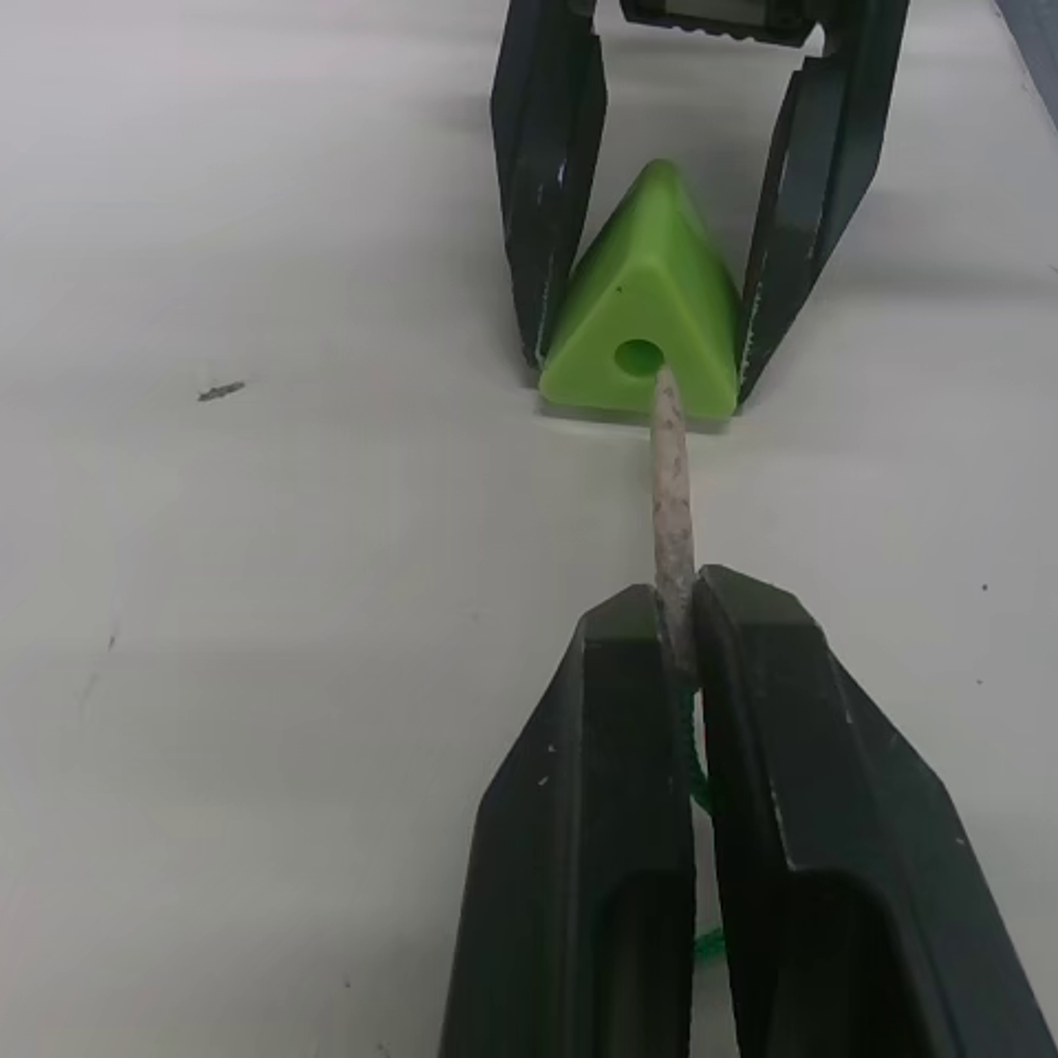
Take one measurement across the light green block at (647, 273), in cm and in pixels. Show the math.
True size ≈ 4.2 cm
Endpoints: (637, 410), (656, 162)
Size in pixels = √((656 − 637)² + (410 − 162)²) = 249 px
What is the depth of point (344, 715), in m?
0.112
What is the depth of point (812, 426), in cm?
14.5
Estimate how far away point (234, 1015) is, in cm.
9.3
